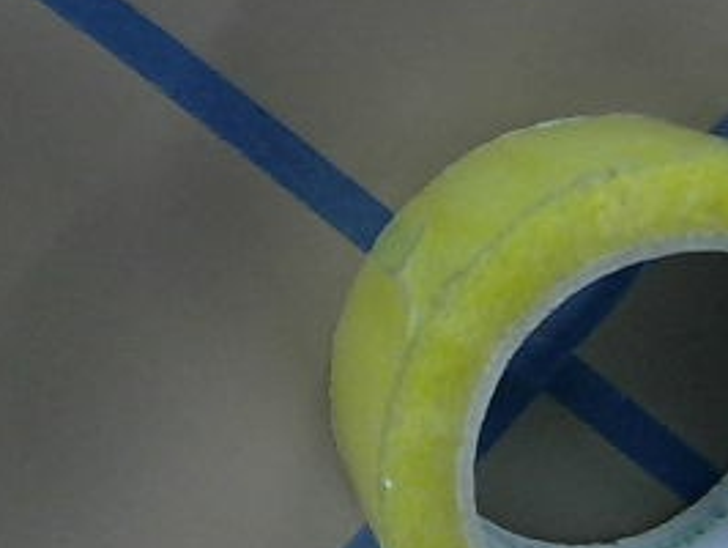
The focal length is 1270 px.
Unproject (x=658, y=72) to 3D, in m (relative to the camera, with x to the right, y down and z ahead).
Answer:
(0.059, -0.041, 0.264)

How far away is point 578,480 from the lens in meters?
0.280

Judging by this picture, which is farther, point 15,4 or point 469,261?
point 15,4

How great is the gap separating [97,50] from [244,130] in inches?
1.30

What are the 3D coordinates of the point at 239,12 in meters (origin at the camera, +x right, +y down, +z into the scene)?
(-0.024, -0.051, 0.245)

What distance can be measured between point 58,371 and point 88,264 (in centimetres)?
2.3

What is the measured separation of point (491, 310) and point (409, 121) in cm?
5.8

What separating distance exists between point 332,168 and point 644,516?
103 mm

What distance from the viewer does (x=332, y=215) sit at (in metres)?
0.258

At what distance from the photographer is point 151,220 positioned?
25.1cm

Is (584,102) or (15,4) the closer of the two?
(15,4)

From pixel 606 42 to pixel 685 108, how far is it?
0.86 inches

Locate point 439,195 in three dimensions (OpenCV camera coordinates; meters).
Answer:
(0.014, -0.015, 0.248)

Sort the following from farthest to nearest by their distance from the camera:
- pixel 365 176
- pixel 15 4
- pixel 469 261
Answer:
pixel 365 176, pixel 15 4, pixel 469 261

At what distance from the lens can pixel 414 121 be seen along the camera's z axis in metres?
0.257

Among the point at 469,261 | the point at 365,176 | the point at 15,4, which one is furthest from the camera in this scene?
the point at 365,176

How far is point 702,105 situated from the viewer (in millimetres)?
267

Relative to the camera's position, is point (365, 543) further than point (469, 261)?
Yes

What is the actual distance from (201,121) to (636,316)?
0.327ft

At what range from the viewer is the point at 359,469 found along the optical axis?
24.0 centimetres

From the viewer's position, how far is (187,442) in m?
0.263

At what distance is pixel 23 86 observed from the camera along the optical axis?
0.241 meters

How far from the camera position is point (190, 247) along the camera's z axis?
25.4 centimetres
